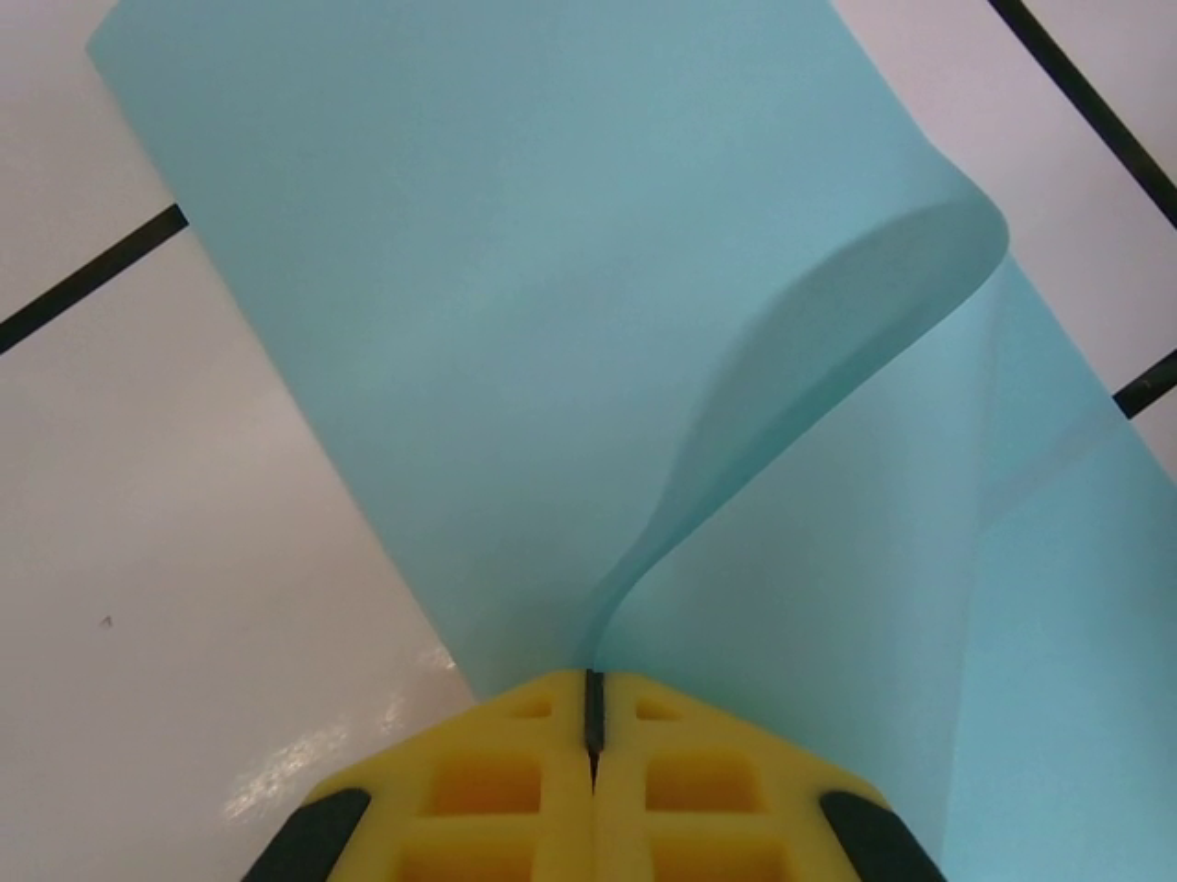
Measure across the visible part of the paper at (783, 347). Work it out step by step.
Physical size ≈ 9.8 cm
Opposite edges: (411, 586), (996, 211)
Apparent size = √((996 - 411)² + (586 - 211)²) = 695 px
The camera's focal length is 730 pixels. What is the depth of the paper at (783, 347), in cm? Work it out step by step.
Depth = focal length · physical size / apparent size = 730 · 9.8 / 695 = 10.3 cm
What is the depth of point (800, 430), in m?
0.100
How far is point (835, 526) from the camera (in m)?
0.099
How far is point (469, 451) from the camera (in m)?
0.101
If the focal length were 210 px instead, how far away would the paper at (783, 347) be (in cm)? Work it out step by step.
Depth = focal length · physical size / apparent size = 210 · 9.8 / 695 = 3.0 cm
